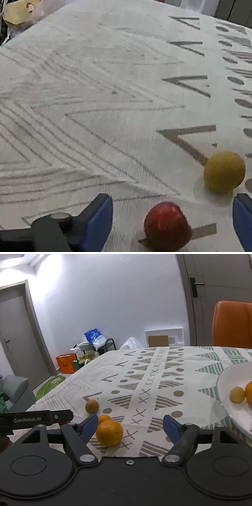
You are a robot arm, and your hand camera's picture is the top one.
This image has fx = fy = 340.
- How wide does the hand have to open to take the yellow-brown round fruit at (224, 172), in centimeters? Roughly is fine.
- roughly 3 cm
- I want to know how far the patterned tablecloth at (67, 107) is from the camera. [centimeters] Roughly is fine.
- roughly 23 cm
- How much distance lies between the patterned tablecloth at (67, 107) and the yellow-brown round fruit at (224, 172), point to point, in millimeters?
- roughly 115 mm
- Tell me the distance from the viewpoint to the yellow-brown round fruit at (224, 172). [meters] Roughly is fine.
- roughly 0.21 m
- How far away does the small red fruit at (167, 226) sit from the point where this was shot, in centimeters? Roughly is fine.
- roughly 16 cm
